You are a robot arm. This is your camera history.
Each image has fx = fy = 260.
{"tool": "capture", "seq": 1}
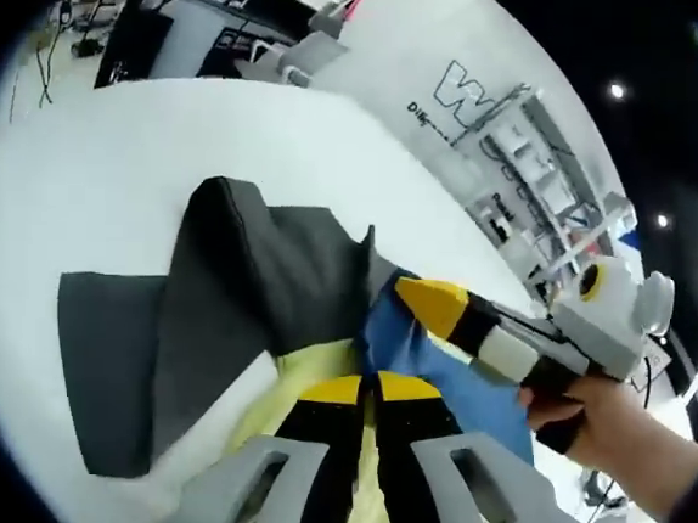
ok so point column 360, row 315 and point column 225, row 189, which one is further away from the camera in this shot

point column 360, row 315

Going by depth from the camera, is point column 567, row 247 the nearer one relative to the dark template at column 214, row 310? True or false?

false

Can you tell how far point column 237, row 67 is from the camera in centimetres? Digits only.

126.0

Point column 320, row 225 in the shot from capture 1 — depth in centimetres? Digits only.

21.2

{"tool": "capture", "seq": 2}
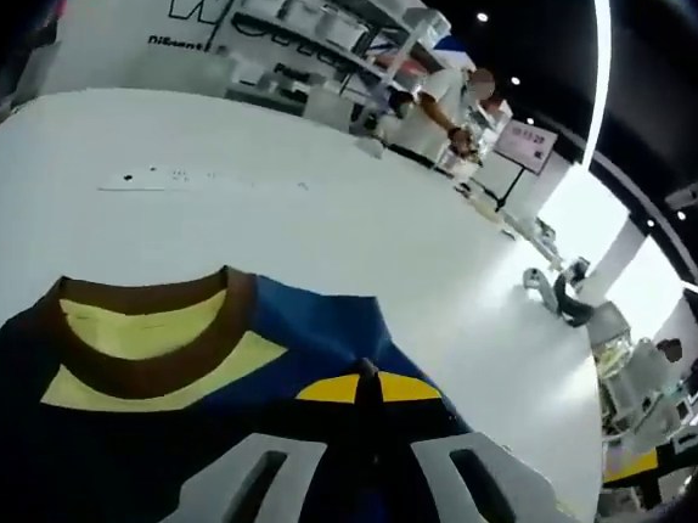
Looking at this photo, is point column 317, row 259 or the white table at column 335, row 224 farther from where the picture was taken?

white table at column 335, row 224

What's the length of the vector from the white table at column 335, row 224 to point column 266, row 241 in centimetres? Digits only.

10.0

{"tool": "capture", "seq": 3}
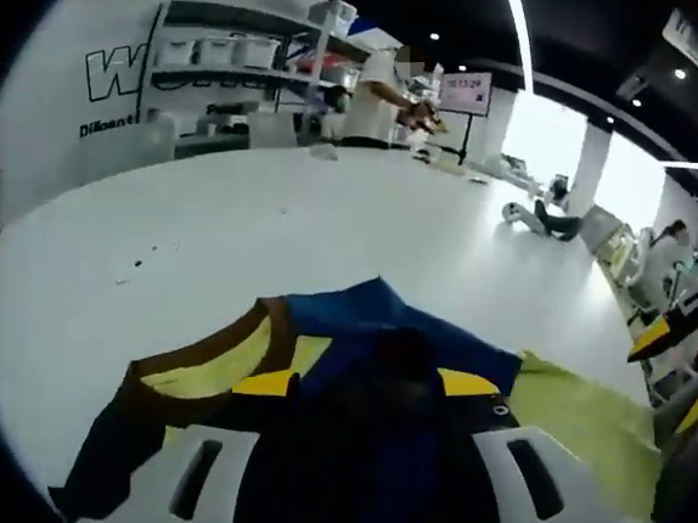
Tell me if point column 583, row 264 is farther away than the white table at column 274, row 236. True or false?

true

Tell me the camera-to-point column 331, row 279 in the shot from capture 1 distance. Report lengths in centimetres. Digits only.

18.0

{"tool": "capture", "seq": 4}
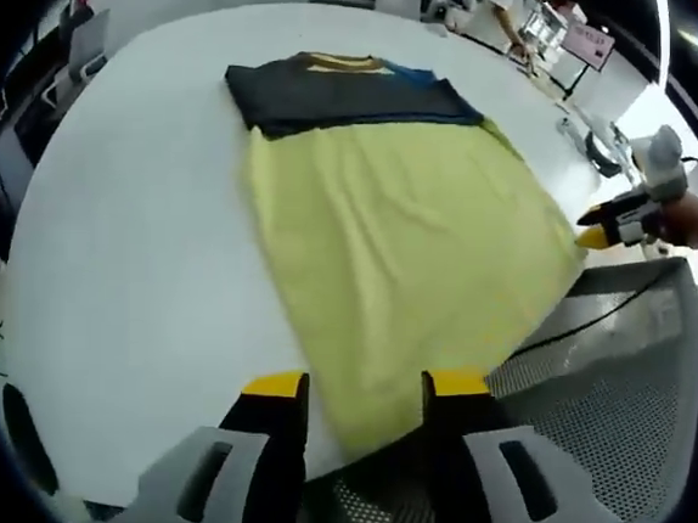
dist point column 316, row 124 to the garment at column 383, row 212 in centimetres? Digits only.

10.9

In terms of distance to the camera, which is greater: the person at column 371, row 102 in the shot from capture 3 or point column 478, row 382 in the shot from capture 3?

person at column 371, row 102 in the shot from capture 3

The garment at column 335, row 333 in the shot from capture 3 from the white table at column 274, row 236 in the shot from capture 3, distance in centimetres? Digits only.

16.9

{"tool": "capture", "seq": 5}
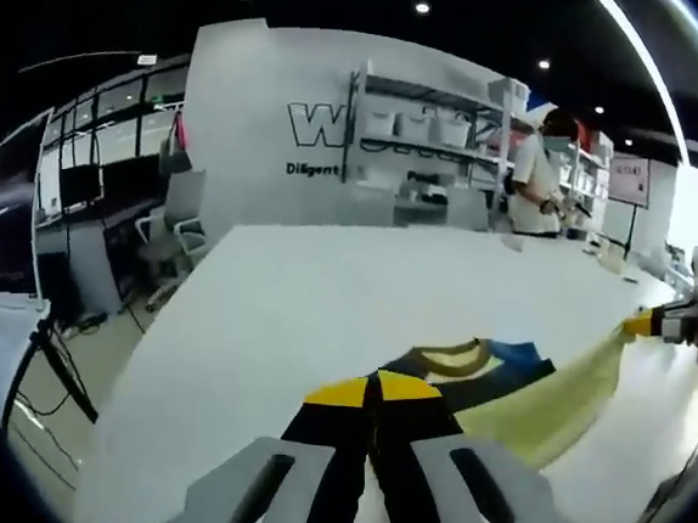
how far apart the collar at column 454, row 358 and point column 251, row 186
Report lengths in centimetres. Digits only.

250.9

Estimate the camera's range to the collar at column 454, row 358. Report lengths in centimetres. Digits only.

34.2

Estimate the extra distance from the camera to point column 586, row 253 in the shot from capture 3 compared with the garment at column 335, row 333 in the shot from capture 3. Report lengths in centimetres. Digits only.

33.5

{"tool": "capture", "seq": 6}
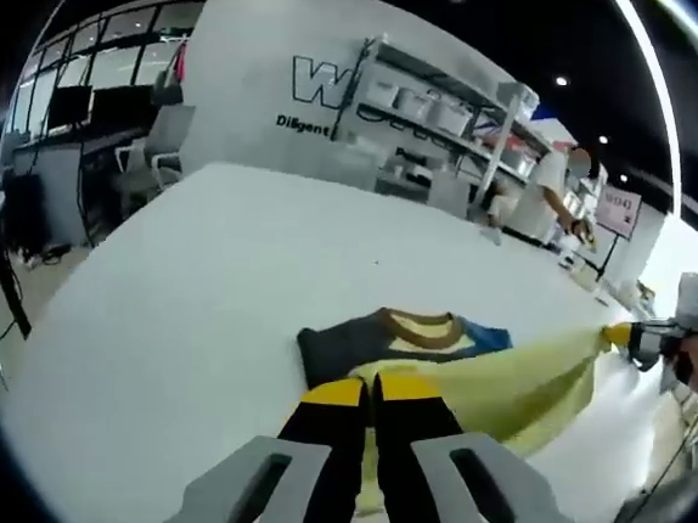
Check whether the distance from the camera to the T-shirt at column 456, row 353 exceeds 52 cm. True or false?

false

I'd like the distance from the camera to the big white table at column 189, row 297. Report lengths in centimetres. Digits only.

25.8

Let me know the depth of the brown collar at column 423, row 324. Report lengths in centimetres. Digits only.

33.9

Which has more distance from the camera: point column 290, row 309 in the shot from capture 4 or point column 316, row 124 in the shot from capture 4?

point column 316, row 124 in the shot from capture 4

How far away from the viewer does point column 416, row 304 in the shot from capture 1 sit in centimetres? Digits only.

14.9

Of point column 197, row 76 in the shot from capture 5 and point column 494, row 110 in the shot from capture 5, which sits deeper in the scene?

point column 494, row 110 in the shot from capture 5

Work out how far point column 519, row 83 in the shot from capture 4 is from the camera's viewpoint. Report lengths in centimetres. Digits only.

65.3

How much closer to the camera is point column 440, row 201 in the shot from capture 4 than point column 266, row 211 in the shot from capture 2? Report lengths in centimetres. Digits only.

4.1

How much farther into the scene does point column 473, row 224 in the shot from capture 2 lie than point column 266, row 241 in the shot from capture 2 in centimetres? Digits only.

51.4

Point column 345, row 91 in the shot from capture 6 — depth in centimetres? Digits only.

219.4

